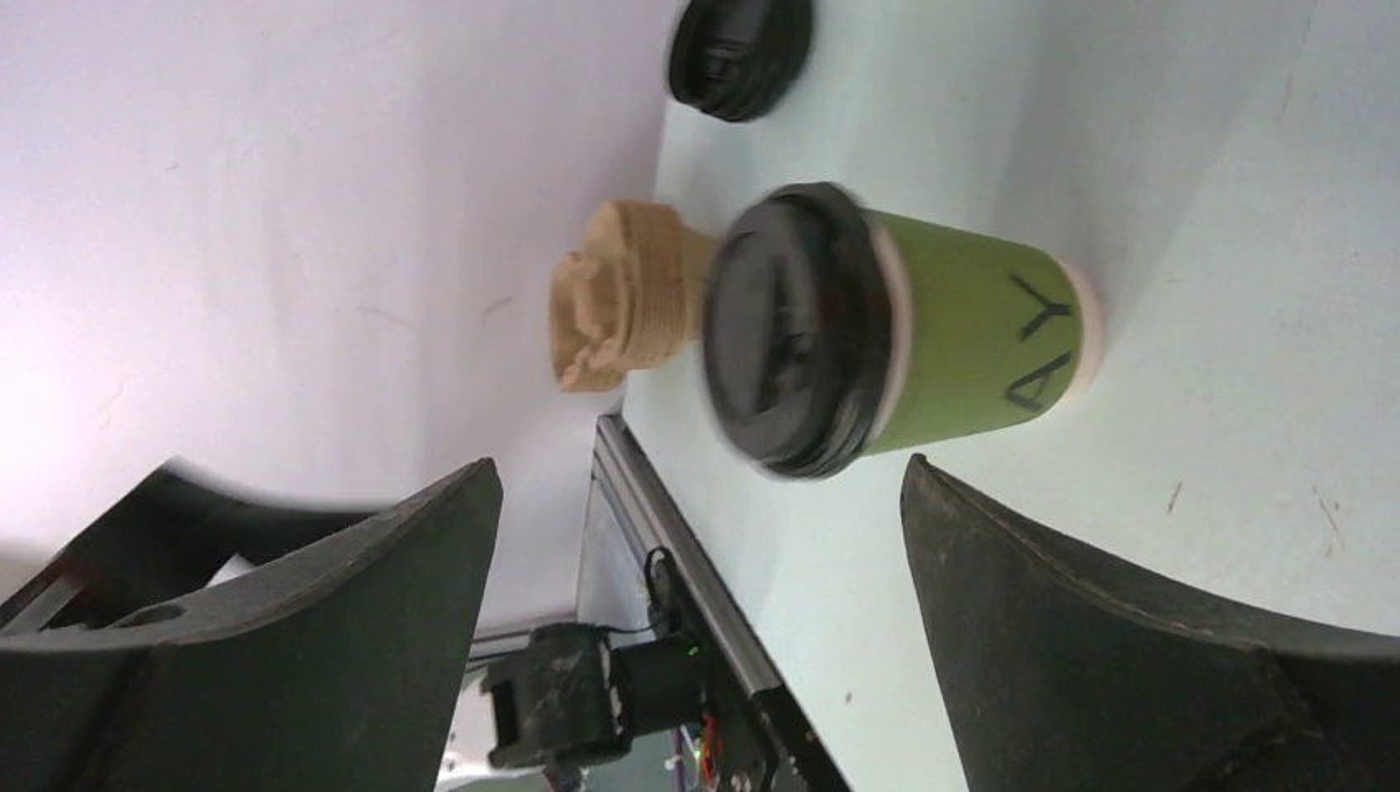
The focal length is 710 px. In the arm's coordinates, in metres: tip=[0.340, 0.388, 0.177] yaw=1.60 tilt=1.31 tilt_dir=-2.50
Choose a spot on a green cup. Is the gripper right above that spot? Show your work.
Green cup: pixel (907, 330)
Where the gripper would land: (1177, 456)
Gap right in the image ≈ -0.011 m
Gap up in the image ≈ 0.035 m
Image right, in the arm's axes = (cos(yaw), sin(yaw)) = (cos(1.60), sin(1.60)) = (-0.029, 1.000)
Image up, in the arm's axes = (-sin(yaw), cos(yaw)) = (-1.000, -0.029)
Move = gap right × image right + gap up × image up = -0.011 × (-0.029, 1.000) + 0.035 × (-1.000, -0.029) = (-0.035, -0.012) m
Target = tip + move = (0.340, 0.388) + (-0.035, -0.012) = (0.305, 0.376) m
Length of the move = √((-0.035)² + (-0.012)²) = 0.037 m
Lined up (within 0.02 m)? 0.037 ≥ 0.02, so no
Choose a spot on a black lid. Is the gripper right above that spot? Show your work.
Black lid: pixel (799, 320)
Where the gripper would land: (1177, 456)
Gap right in the image ≈ -0.028 m
Gap up in the image ≈ 0.039 m
Image right, in the arm's axes = (cos(yaw), sin(yaw)) = (cos(1.60), sin(1.60)) = (-0.029, 1.000)
Image up, in the arm's axes = (-sin(yaw), cos(yaw)) = (-1.000, -0.029)
Move = gap right × image right + gap up × image up = -0.028 × (-0.029, 1.000) + 0.039 × (-1.000, -0.029) = (-0.038, -0.029) m
Target = tip + move = (0.340, 0.388) + (-0.038, -0.029) = (0.302, 0.359) m
Length of the move = √((-0.038)² + (-0.029)²) = 0.048 m
Lined up (within 0.02 m)? 0.048 ≥ 0.02, so no
